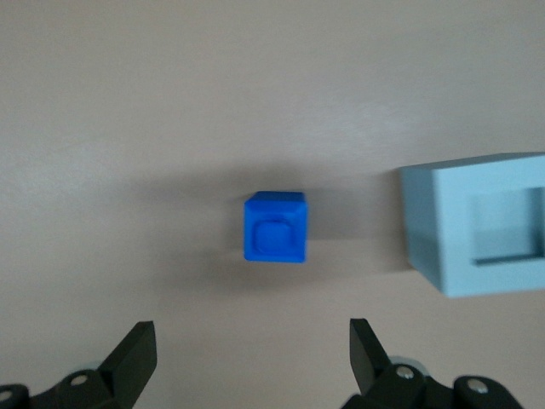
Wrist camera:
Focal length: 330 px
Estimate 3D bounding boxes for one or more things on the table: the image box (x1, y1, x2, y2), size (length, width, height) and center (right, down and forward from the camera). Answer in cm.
- blue cube: [244, 191, 307, 262], [4.7, 4.4, 7.1], [0.4, 1.4, 26.9] cm

